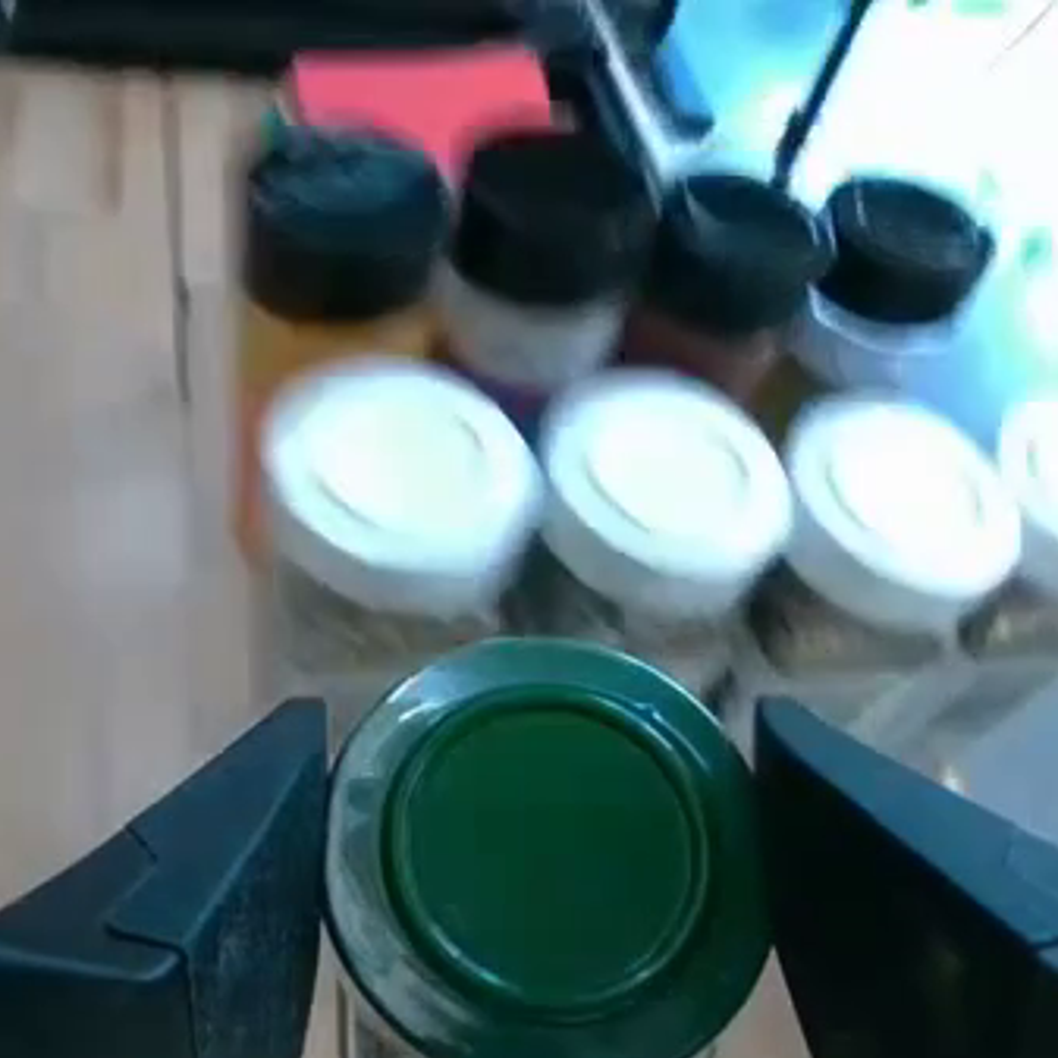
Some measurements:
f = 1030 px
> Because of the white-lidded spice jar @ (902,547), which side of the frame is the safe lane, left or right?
left
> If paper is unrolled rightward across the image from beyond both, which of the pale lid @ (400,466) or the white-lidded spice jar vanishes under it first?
the pale lid
